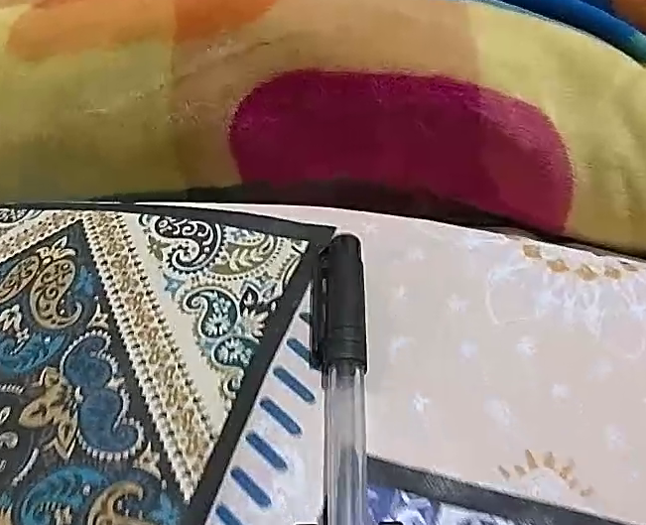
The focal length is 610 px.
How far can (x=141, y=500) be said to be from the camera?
0.132 m

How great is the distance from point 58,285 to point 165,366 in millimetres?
55

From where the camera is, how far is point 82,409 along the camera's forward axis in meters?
0.153

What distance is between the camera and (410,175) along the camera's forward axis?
0.758ft

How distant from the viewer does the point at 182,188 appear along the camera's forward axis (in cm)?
24.3

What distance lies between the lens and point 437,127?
22.6cm

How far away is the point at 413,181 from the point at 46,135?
0.156 meters

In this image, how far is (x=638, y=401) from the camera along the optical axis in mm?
146

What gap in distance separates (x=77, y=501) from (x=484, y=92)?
7.77 inches

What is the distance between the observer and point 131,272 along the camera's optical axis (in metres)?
0.190

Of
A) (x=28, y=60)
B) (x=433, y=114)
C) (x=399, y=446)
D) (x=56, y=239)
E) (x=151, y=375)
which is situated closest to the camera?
(x=399, y=446)

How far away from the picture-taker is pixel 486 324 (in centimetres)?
16.6

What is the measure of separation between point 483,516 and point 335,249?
0.089 m

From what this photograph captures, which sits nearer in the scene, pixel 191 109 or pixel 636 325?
pixel 636 325

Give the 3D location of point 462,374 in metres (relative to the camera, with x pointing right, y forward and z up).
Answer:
(0.036, 0.154, -0.029)

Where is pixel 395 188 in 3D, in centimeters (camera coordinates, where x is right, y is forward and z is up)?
(2.7, 23.4, 2.9)

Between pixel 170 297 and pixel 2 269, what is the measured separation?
0.230 ft

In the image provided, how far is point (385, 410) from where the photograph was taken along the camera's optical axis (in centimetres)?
14.6

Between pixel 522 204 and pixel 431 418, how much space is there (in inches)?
4.68

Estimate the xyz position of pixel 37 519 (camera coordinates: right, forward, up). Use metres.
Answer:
(-0.071, 0.128, -0.059)

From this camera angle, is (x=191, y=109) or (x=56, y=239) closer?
(x=56, y=239)

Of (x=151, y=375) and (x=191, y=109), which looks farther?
(x=191, y=109)

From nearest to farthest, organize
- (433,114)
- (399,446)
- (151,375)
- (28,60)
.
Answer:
(399,446) → (151,375) → (433,114) → (28,60)
